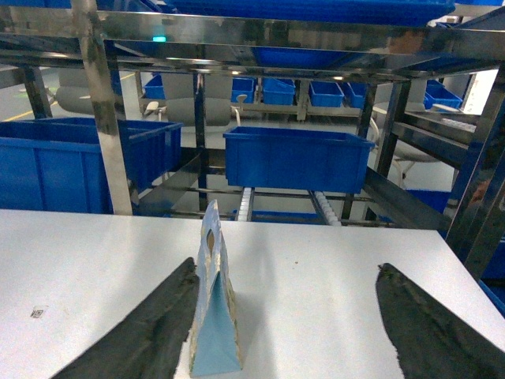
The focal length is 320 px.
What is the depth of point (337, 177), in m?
1.011
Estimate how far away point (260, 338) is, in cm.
39.2
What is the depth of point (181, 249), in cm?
53.5
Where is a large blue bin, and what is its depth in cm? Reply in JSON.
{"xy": [271, 158], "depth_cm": 99.5}
